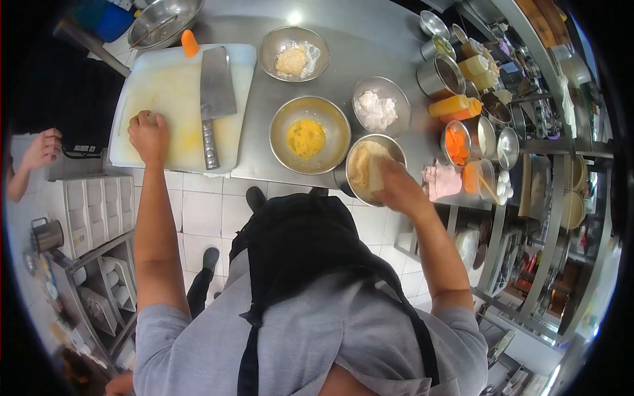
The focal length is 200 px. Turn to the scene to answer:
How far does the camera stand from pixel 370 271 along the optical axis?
293 millimetres

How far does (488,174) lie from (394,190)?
610mm

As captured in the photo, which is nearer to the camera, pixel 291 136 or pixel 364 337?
pixel 364 337

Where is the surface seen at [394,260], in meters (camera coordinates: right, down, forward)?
(0.669, 0.565, 1.616)

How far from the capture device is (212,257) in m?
1.240

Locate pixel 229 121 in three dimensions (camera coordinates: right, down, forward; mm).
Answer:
(-192, -162, 394)

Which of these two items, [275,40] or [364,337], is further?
[275,40]

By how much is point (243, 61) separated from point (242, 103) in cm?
12.0

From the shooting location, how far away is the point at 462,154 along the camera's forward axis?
56.8cm

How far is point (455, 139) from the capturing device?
555 millimetres

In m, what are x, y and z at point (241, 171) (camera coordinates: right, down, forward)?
(-0.177, -0.055, 0.450)

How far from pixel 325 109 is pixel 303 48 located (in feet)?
0.648

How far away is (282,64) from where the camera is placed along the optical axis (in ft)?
1.411

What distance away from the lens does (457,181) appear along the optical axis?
0.588 m

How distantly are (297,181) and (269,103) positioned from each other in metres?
0.211

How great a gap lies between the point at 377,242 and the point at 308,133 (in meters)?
1.321

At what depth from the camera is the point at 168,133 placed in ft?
1.125

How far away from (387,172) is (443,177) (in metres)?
0.319

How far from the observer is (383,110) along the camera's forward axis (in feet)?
1.614

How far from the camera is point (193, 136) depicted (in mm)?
369
